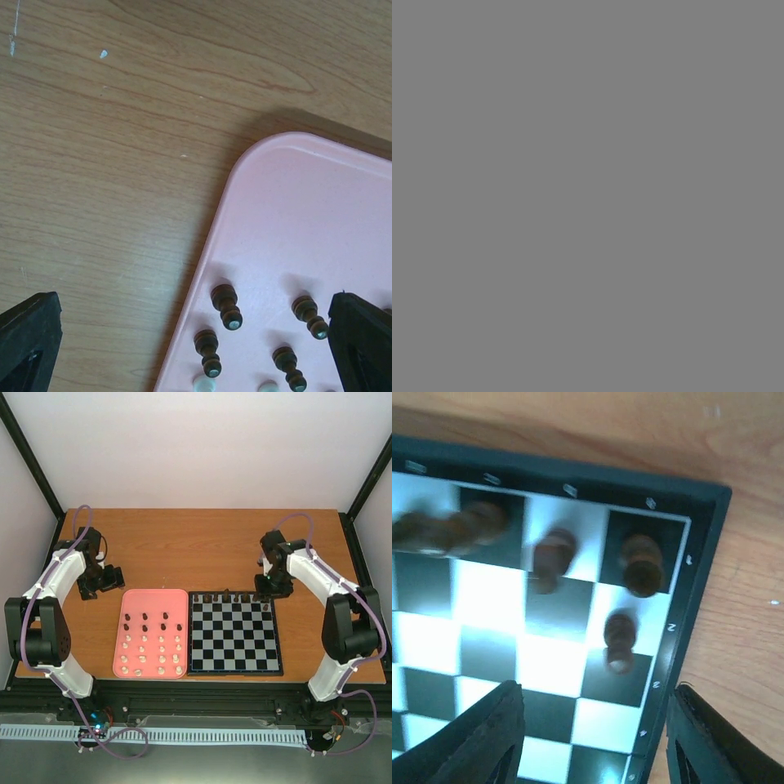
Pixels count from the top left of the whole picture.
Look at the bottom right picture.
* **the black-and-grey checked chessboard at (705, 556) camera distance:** 13.0 cm
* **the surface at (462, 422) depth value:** 13.8 cm
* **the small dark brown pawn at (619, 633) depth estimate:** 13.5 cm
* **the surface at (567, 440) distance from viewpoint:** 13.5 cm
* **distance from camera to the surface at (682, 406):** 12.6 cm
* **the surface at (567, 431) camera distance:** 13.4 cm
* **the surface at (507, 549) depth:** 13.8 cm
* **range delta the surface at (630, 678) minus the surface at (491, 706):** 8.2 cm
